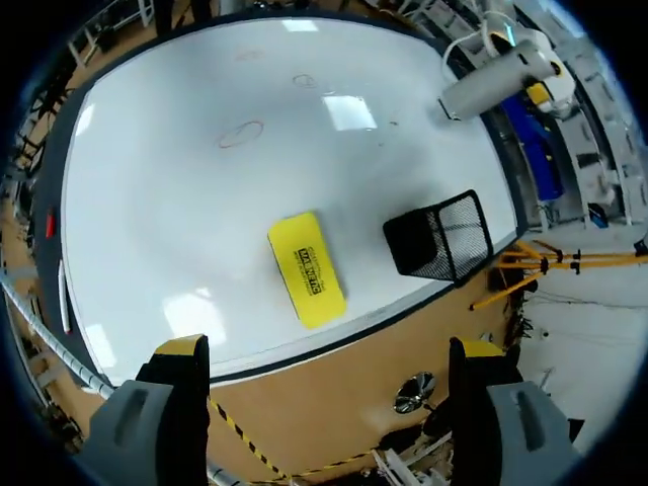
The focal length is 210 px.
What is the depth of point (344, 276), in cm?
24.1
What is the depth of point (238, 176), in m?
0.21
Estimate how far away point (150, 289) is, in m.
0.18
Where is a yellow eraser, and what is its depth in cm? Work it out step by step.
Location: (296, 237)
Edge pixels: (288, 217), (325, 322)
Size in the image = sqrt((325 - 288)^2 + (322 - 217)^2) = 111 px
Real size: about 11.0 cm
Distance from the camera = focal length * real size / size in the image = 210 * 11.0 / 111 = 20.8 cm
